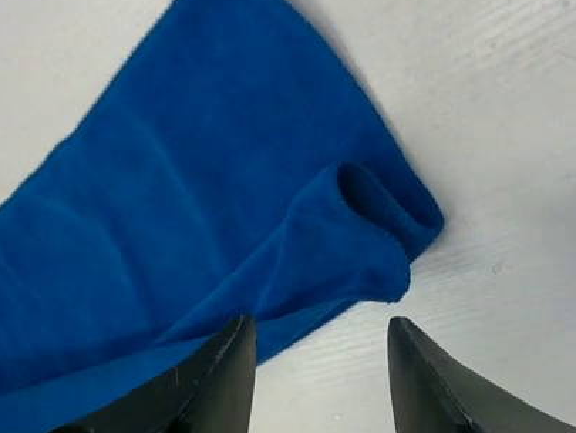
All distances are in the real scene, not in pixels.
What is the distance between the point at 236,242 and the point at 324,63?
10.1 cm

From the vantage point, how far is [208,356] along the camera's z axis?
0.363 feet

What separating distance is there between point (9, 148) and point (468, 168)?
28.7cm

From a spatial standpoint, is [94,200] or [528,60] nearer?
[528,60]

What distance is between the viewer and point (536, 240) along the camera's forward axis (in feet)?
0.728

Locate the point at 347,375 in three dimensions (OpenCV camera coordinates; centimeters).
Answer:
(3.1, 8.2, 28.3)

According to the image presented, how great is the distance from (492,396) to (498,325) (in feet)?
0.531

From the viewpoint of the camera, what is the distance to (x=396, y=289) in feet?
0.797

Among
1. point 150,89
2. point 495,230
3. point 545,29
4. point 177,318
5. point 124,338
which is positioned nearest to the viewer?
point 545,29

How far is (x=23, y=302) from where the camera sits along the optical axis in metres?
0.397

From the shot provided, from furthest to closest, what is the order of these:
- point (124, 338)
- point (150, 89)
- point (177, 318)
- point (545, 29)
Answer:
1. point (124, 338)
2. point (177, 318)
3. point (150, 89)
4. point (545, 29)

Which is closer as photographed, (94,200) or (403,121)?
(403,121)

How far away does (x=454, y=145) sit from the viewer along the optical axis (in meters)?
0.230

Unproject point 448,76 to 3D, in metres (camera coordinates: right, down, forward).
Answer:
(0.064, -0.056, 0.225)

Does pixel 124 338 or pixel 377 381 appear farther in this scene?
pixel 124 338

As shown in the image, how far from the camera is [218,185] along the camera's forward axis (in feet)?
0.952

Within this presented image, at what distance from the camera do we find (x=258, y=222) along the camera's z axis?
0.284 m

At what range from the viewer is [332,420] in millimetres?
295

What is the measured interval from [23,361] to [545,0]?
0.402 m

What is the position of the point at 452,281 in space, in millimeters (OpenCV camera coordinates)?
(73, 29, 243)

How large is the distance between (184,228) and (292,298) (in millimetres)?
76

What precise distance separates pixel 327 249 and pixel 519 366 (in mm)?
100

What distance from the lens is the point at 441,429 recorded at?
0.267 ft
